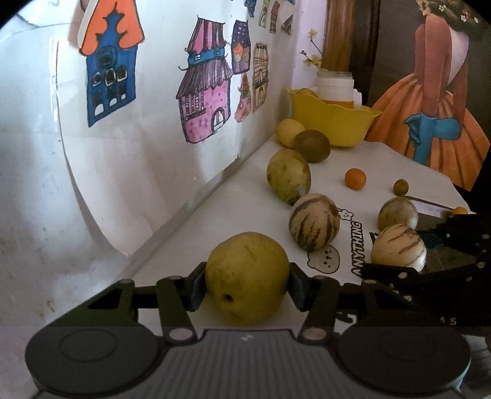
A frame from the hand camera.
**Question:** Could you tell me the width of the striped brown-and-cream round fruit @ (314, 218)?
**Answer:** about 46 mm

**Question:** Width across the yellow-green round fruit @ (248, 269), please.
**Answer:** about 49 mm

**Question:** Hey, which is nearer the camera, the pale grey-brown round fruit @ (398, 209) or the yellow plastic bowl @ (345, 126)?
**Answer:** the pale grey-brown round fruit

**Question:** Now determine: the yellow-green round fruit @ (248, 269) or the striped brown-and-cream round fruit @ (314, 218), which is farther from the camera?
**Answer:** the striped brown-and-cream round fruit

